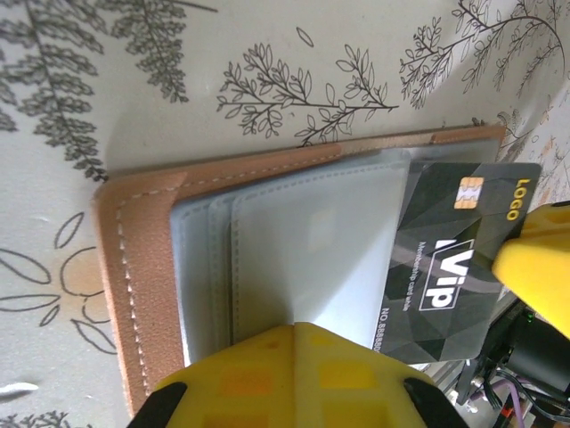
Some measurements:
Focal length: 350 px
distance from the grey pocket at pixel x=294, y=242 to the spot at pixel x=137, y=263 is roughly 3.6 cm
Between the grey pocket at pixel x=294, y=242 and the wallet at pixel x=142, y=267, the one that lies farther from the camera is the grey pocket.
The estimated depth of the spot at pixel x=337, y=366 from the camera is 7.0 cm.
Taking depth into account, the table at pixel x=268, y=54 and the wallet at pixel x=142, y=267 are 4.8 cm apart.
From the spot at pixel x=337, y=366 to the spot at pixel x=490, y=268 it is 8.8 cm.
